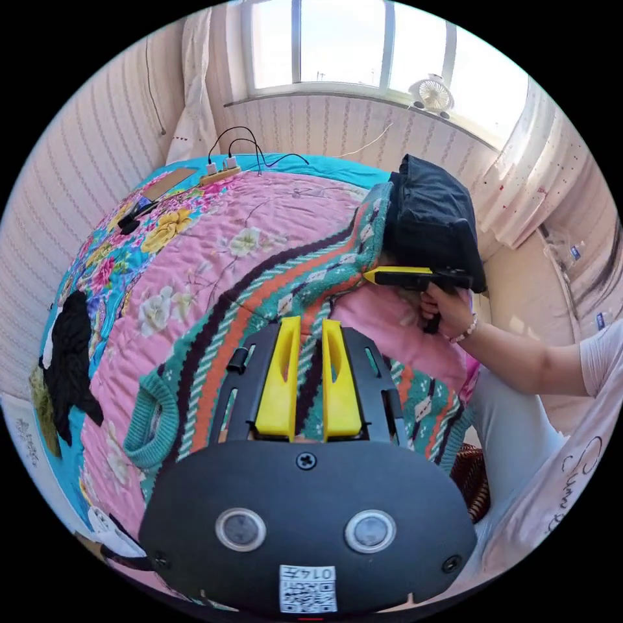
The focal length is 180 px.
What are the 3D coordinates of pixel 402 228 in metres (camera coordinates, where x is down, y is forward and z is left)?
(-0.168, 0.297, -0.166)

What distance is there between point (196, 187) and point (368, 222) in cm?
75.8

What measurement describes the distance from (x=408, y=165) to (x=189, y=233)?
635 mm

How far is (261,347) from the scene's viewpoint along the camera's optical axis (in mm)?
94

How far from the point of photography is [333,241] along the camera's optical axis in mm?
405

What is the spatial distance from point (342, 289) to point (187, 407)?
343mm

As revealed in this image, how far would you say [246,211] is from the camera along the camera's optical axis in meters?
0.455

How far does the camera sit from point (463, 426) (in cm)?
23.1

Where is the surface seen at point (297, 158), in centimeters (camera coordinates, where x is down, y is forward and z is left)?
(-68.6, 61.0, 6.9)

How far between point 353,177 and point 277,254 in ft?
1.546

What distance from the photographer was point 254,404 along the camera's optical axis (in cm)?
6.7

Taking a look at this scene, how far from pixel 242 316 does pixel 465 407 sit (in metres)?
0.443

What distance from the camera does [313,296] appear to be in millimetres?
319

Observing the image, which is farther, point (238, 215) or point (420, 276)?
point (238, 215)

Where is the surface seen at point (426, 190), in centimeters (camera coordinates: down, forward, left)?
(-28.3, 30.2, -25.0)

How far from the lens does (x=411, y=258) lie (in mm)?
328

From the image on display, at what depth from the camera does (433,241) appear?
271mm

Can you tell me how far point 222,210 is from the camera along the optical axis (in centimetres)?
47.1

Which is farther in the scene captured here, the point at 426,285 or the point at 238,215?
the point at 238,215

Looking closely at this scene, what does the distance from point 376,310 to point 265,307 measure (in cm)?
19.9

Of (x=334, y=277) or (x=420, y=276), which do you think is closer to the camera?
(x=420, y=276)

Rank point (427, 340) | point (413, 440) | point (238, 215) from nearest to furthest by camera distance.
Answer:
1. point (413, 440)
2. point (427, 340)
3. point (238, 215)

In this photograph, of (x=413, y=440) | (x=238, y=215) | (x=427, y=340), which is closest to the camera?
(x=413, y=440)
